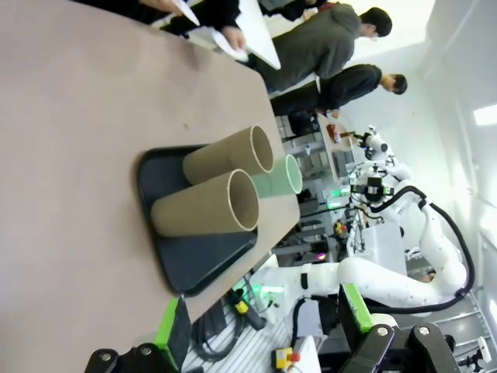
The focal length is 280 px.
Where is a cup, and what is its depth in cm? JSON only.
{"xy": [220, 205], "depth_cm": 33.8}
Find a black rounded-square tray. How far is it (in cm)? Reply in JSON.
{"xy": [192, 260], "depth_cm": 46.2}
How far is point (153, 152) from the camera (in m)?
0.435
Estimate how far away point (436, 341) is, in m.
0.070
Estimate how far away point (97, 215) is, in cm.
34.0
